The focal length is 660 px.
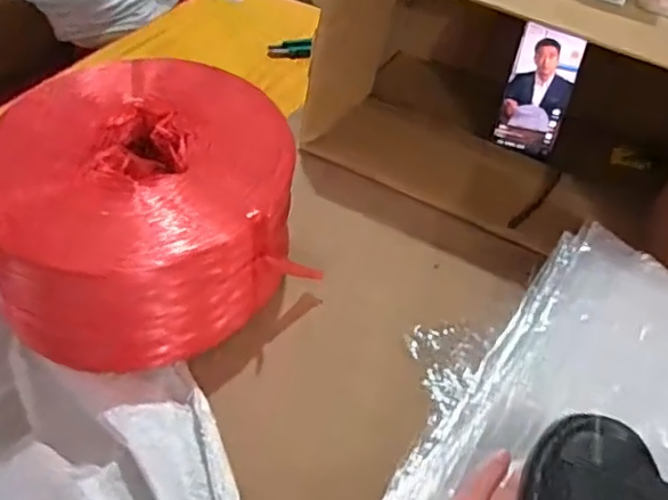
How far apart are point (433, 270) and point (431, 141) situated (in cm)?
21.5

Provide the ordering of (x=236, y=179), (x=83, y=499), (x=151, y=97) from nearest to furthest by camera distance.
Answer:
(x=83, y=499) < (x=236, y=179) < (x=151, y=97)

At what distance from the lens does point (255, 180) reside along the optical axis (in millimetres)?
531

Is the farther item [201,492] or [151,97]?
[151,97]

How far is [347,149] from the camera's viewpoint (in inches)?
30.22

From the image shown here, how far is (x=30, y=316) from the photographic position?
55.1 cm

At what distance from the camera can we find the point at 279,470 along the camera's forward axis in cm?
52.0

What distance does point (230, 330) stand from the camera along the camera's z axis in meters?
0.57

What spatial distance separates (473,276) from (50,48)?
120.0 centimetres

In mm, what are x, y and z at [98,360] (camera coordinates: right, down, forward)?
(-200, 91, 573)

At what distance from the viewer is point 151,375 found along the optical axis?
0.54m

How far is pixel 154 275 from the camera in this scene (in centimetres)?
49.4

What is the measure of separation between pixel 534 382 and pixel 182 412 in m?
0.28

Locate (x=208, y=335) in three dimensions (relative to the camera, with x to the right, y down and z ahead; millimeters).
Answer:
(-105, 69, 563)

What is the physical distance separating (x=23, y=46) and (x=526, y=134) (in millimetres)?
1130

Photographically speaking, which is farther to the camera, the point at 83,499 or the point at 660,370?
the point at 660,370

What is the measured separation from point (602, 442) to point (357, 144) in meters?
0.42

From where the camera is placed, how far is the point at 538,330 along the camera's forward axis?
556 millimetres

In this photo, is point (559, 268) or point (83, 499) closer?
point (83, 499)

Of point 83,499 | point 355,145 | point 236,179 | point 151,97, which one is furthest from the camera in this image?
point 355,145

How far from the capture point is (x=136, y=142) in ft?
1.90

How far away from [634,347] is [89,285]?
44.6cm

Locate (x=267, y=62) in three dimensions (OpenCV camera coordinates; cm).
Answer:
(-9.6, -27.1, 91.3)
